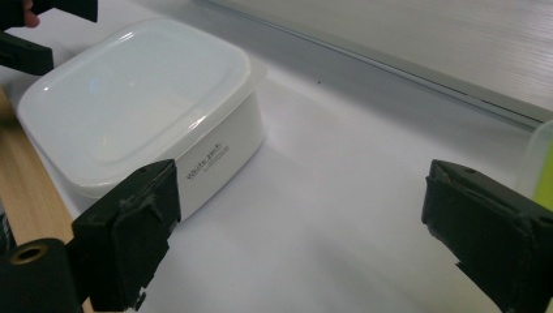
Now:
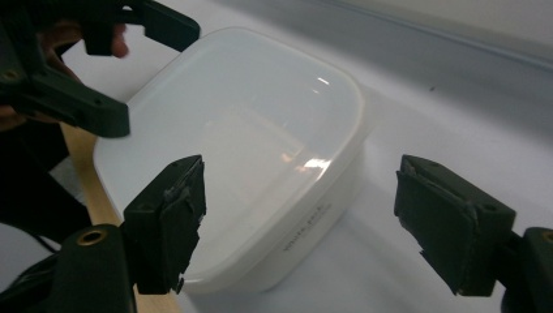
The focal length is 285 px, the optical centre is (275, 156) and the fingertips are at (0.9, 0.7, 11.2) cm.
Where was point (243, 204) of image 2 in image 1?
[150, 135]
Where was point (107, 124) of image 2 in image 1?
[34, 62]
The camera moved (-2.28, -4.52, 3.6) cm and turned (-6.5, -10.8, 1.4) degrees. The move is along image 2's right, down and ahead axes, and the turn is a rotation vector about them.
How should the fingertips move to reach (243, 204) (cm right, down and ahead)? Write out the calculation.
Same point in image 1: (150, 135)
Lens distortion: small
With the camera's turn undone = (150, 135) rotated by (6.5, 10.8, -1.4) degrees = (208, 107)
Shift in y = 107 − 204 = -97 px
Pixels from centre = 107 − 156 = -49 px
Depth = (focal length × move down − pixels from centre × move ahead) ÷ shift = (285 × (-4.52) − (-49) × 3.6) ÷ (-97) = (-1288.2 − (-176.4)) ÷ (-97) = -1111.8 ÷ (-97) = 11.5 cm
Right of the camera = (x − centre x) × depth ÷ focal length = (243 − 275) × 11.5 ÷ 285 = -1.3 cm
Down from the camera = (y − centre y) × depth ÷ focal length = (204 − 156) × 11.5 ÷ 285 = 1.9 cm
Offset = (right, down, depth) − fingertips = (-1.3, 1.9, 11.5) − (0.9, 0.7, 11.2) = (-2.2, 1.2, 0.3) cm
Is that point where the fingertips would close? maybe
